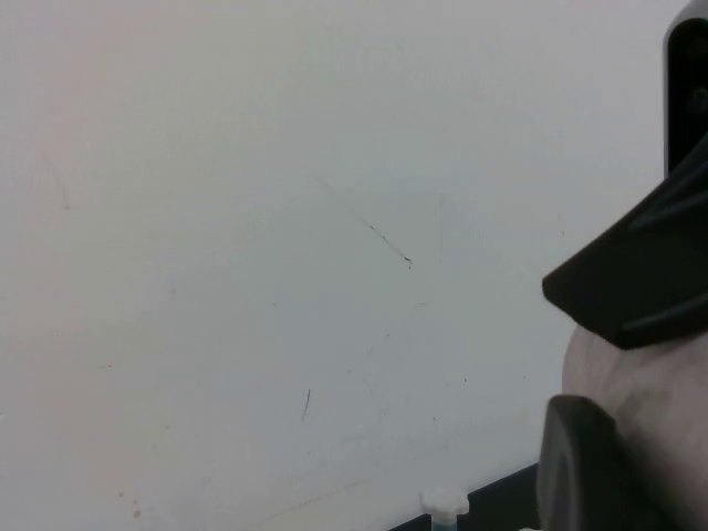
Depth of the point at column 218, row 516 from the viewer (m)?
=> 0.535
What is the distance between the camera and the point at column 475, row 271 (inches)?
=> 25.8
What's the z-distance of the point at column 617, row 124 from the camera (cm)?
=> 72.6
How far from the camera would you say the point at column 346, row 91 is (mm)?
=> 548
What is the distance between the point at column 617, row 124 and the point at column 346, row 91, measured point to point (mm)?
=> 338
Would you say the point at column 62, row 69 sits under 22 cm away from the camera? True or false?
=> False.
